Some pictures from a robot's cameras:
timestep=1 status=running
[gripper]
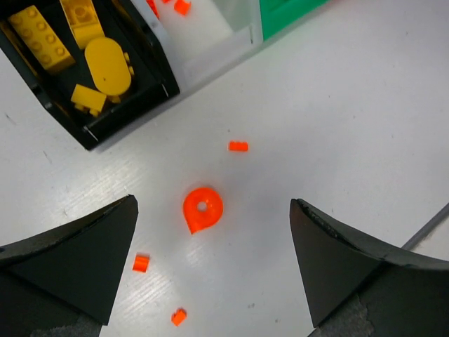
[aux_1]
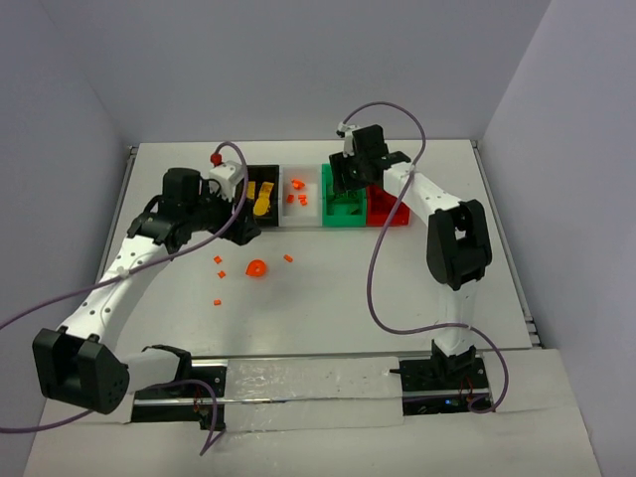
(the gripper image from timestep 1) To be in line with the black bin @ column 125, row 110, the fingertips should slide 10.0 cm to the left.
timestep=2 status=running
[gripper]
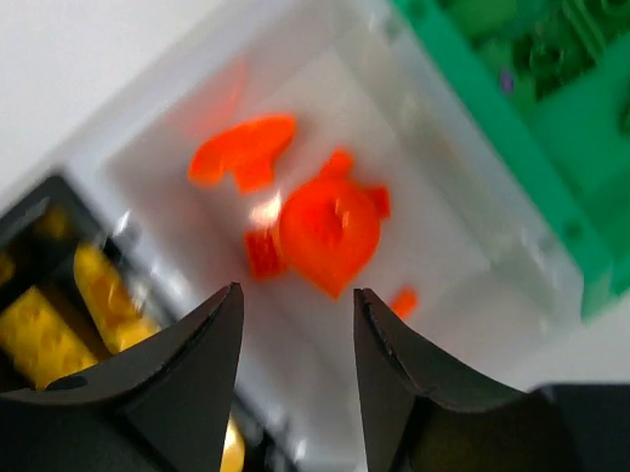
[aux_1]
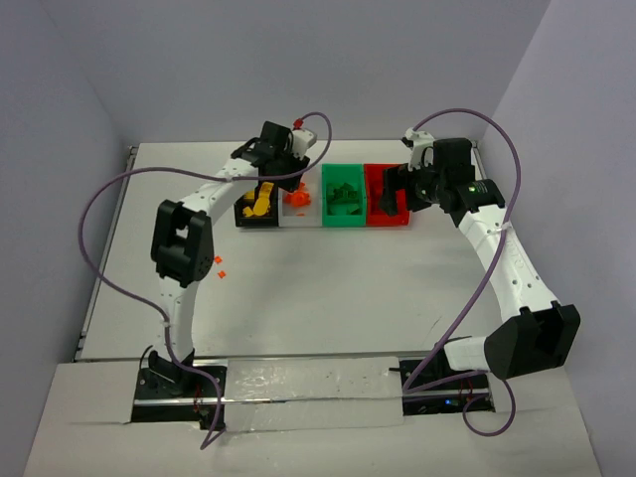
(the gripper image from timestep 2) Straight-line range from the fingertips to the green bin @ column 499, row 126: 8.5 cm.
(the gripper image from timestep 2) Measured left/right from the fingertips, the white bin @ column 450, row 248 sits 7.2 cm to the right.
